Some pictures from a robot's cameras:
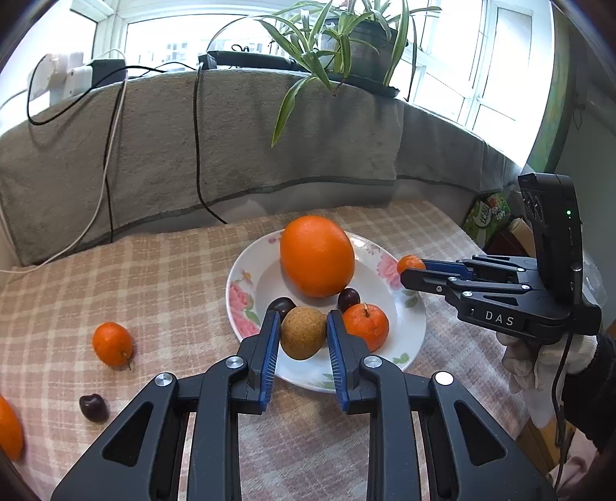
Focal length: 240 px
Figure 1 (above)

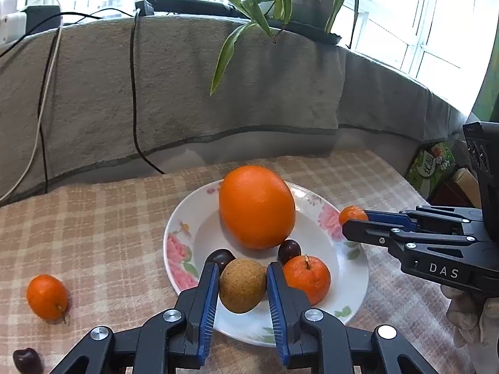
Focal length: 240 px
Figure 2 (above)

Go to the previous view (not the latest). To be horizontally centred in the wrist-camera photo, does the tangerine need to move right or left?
right
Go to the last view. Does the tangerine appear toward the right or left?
left
